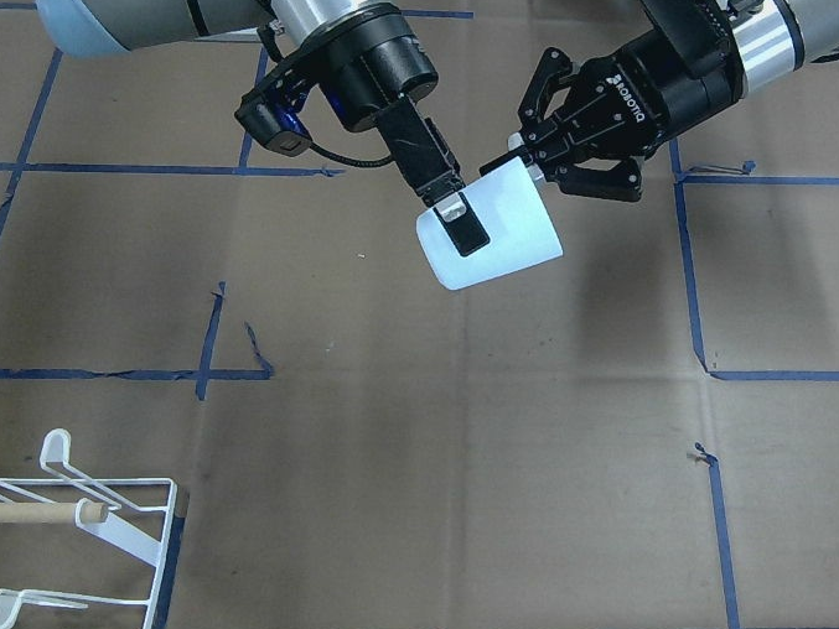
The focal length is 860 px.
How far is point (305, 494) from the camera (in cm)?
79.0
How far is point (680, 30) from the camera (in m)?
0.53
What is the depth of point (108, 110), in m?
0.99
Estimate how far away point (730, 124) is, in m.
1.03
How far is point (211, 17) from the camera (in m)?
0.66
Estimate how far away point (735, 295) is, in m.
0.91
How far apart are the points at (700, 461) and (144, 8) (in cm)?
61.6
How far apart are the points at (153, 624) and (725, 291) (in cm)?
61.7
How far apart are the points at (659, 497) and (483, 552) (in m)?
0.17
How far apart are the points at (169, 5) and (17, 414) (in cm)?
43.0
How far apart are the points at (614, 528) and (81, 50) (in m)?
0.60
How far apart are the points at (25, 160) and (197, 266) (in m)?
0.24
